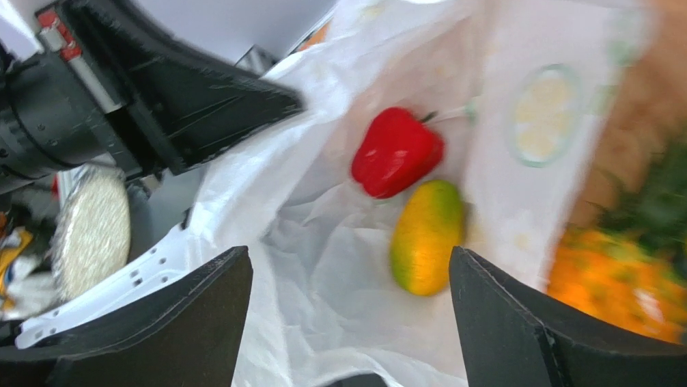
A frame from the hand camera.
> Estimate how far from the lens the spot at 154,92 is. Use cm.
I'd estimate 23.6 cm.
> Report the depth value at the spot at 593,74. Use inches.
The spot at 593,74 sits about 9.5 in away.
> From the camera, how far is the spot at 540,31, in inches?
About 11.3 in.
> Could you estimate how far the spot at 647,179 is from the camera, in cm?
About 29.5 cm from the camera.
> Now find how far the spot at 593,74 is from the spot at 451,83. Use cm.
Straight line: 20.6 cm.
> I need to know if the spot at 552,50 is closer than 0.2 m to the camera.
no
